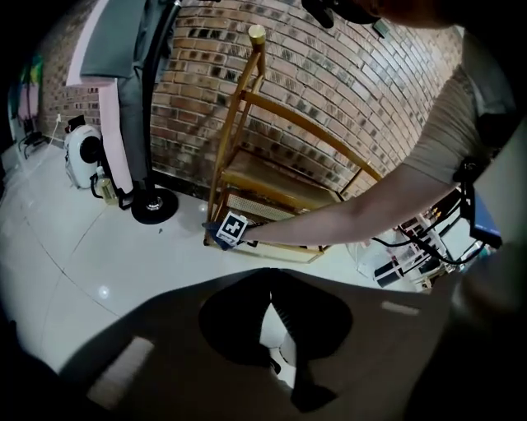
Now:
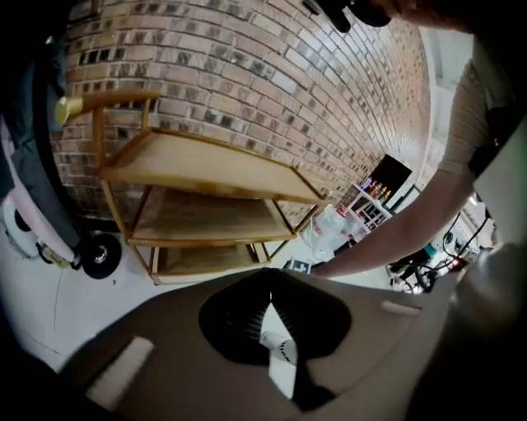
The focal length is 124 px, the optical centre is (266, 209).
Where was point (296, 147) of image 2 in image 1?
[364, 148]
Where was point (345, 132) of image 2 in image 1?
[405, 143]
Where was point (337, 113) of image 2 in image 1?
[399, 124]
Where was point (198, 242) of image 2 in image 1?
[283, 196]
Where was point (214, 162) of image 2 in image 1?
hidden
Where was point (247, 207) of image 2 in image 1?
[316, 191]
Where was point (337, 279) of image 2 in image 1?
hidden
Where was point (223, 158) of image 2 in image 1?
hidden
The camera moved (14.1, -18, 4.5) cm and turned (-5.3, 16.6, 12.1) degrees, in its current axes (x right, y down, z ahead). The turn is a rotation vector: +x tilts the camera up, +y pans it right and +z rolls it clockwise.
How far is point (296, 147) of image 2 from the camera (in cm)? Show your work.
In image 1: (364, 148)
Lens distortion: too large to triangulate
Estimated depth ≈ 63.6 cm
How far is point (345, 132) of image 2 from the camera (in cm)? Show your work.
In image 1: (405, 143)
Lens distortion: too large to triangulate
Estimated depth ≈ 65.4 cm
